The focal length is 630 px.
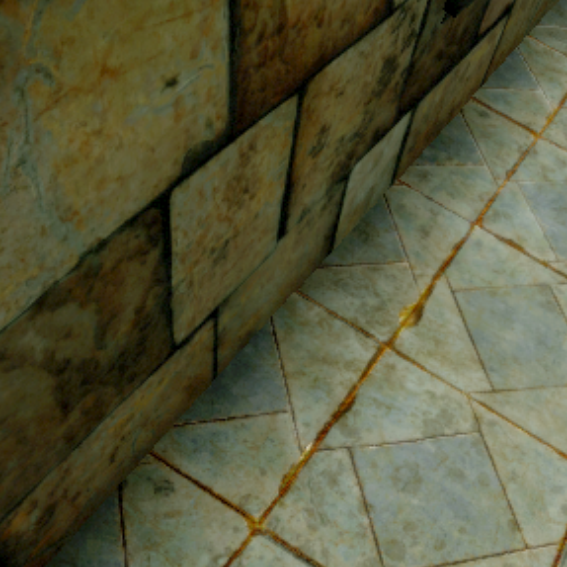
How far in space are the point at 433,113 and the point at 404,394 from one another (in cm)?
149

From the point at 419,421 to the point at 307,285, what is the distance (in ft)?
2.54

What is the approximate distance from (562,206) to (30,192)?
2872 mm

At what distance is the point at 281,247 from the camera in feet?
7.58

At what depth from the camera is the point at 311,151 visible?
2081 mm

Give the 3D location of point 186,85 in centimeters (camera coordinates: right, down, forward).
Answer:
(-18, -38, 136)

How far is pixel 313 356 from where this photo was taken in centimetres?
253

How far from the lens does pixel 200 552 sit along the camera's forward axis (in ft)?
6.66

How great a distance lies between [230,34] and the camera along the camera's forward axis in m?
1.39

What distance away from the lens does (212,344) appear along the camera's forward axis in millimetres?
2219

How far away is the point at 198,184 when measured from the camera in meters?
1.59

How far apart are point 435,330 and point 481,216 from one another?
804 mm

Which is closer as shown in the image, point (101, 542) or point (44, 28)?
point (44, 28)

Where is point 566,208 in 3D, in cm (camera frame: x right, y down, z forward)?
(152, -40, 327)

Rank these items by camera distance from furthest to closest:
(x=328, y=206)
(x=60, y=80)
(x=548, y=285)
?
1. (x=548, y=285)
2. (x=328, y=206)
3. (x=60, y=80)

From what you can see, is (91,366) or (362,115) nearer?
(91,366)

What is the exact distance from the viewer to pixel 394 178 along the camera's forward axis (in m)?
3.19

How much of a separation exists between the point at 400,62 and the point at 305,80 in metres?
0.73

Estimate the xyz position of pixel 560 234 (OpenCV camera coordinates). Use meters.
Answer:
(1.44, -0.25, 3.15)

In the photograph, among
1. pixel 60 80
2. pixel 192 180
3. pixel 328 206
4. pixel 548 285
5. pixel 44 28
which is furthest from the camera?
pixel 548 285

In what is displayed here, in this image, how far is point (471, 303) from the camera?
280 cm

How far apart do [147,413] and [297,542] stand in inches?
26.1

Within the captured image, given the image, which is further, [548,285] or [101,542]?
[548,285]
